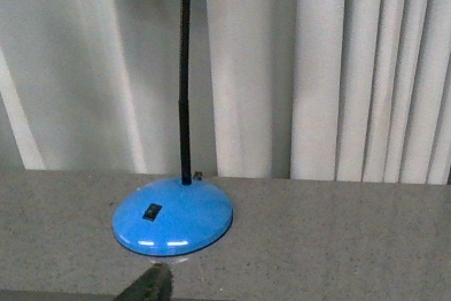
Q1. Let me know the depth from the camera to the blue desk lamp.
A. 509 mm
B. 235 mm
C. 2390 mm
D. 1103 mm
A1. A

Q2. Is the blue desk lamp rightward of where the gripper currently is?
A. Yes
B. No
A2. B

